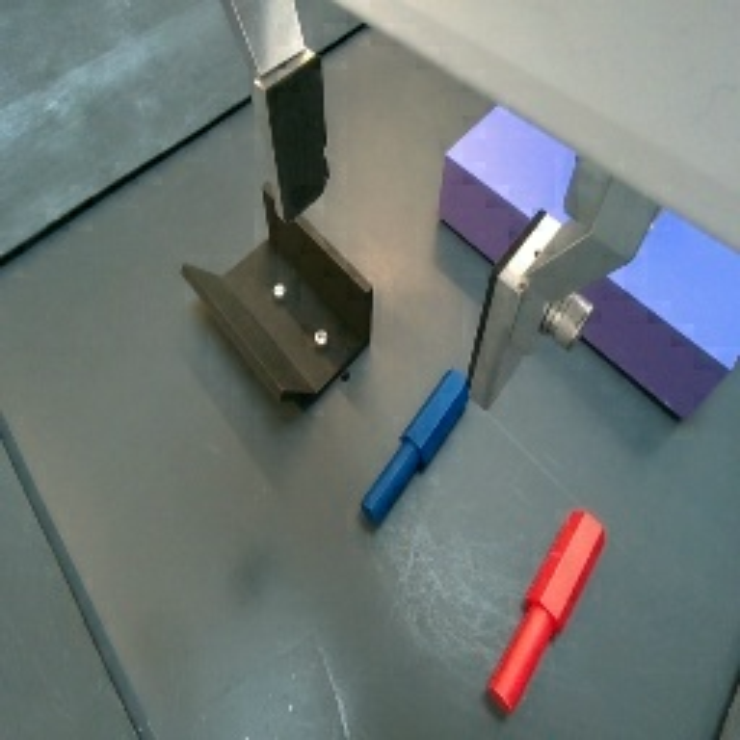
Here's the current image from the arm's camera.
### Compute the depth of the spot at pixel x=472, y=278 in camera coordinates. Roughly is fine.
Approximately 38 centimetres.

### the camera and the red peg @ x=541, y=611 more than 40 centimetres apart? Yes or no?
No.

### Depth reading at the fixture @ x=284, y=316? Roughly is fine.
Approximately 36 centimetres.

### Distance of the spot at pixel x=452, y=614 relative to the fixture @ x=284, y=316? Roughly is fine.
Approximately 20 centimetres.

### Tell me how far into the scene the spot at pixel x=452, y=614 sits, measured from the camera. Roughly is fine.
Approximately 27 centimetres.

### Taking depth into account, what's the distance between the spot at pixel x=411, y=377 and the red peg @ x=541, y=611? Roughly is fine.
Approximately 15 centimetres.

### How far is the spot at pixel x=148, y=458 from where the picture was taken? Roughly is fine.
Approximately 31 centimetres.

